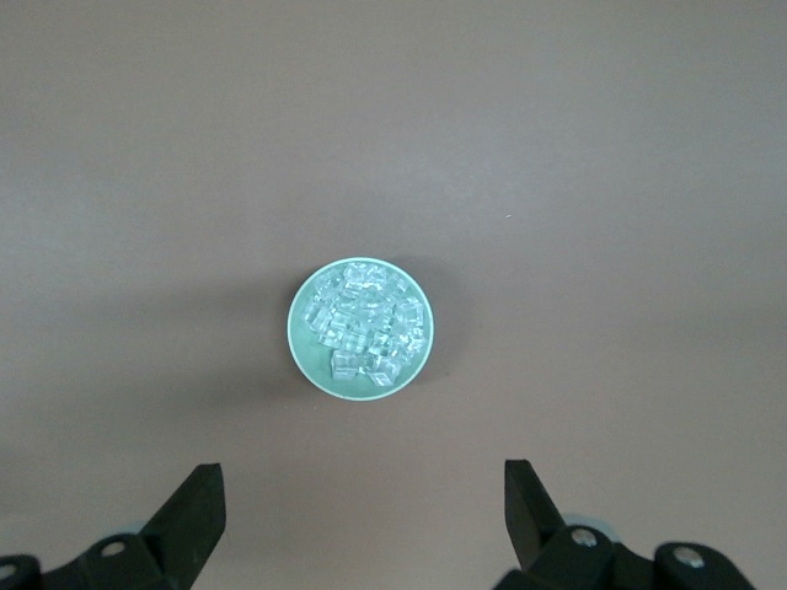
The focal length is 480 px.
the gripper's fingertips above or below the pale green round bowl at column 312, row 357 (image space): below
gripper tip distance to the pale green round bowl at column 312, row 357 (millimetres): 291
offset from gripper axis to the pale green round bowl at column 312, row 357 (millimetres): left by 65, down by 29
